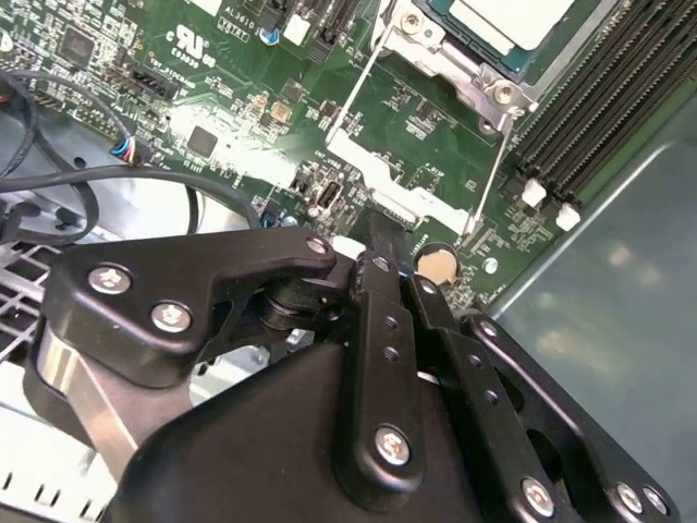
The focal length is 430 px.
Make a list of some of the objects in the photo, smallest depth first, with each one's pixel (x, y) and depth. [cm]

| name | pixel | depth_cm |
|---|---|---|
| metal processor socket lever | [401, 409] | 7.0 |
| computer processor | [500, 58] | 16.8 |
| black cable | [19, 74] | 17.7 |
| black cable | [31, 113] | 17.9 |
| green circuit board | [251, 112] | 18.5 |
| black cable | [228, 196] | 19.0 |
| black cable | [194, 216] | 21.1 |

